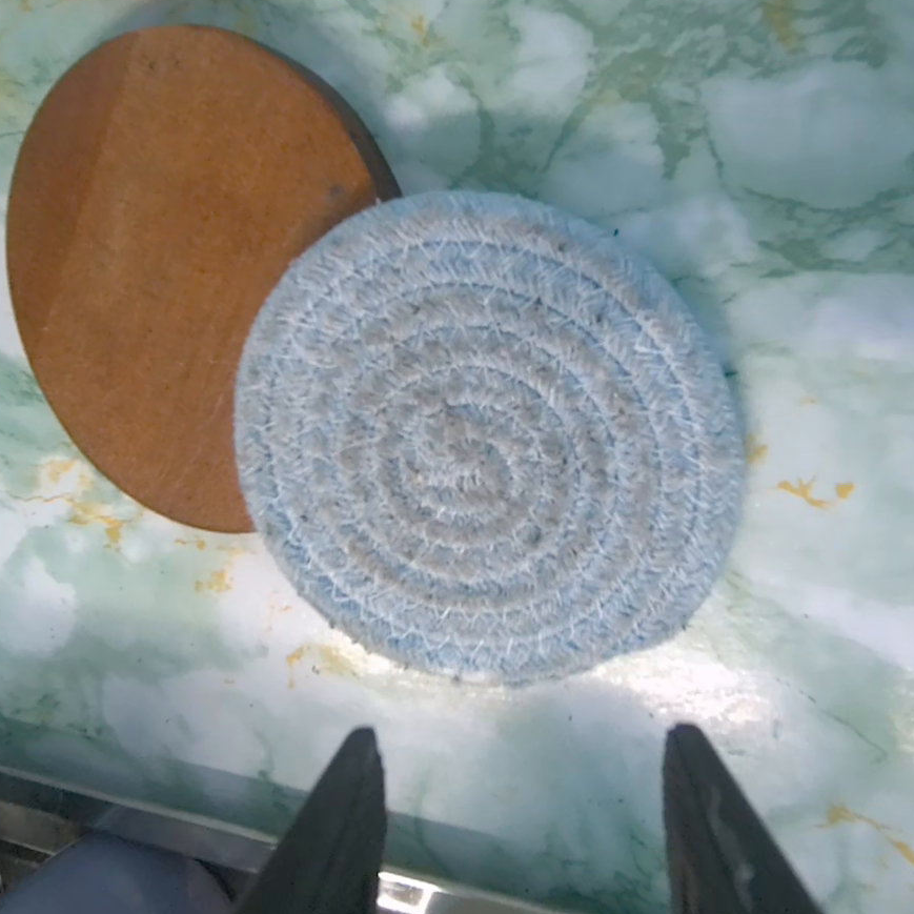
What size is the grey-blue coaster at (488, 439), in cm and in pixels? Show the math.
True span ≈ 10.6 cm
Edge pixels: (235, 414), (743, 460)
Span in pixels = √((743 − 235)² + (460 − 414)²) = 510 px
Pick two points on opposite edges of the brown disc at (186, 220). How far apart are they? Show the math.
True span ≈ 10.6 cm
Edge pixels: (85, 452), (262, 47)
Span in pixels = √((262 − 85)² + (452 − 47)²) = 442 px
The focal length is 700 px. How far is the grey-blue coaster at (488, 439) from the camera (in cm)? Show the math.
Depth = focal length × true span / span in pixels = 700 × 10.6 / 510 = 14.5 cm
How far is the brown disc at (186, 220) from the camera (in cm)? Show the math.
Depth = focal length × true span / span in pixels = 700 × 10.6 / 442 = 16.8 cm
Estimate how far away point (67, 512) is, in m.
0.201
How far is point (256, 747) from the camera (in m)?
0.199
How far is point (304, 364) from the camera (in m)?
0.148
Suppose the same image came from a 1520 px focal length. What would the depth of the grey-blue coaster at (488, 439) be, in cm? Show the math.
Depth = focal length × true span / span in pixels = 1520 × 10.6 / 510 = 31.6 cm
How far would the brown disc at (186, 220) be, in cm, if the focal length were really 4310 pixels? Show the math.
Depth = focal length × true span / span in pixels = 4310 × 10.6 / 442 = 103.4 cm
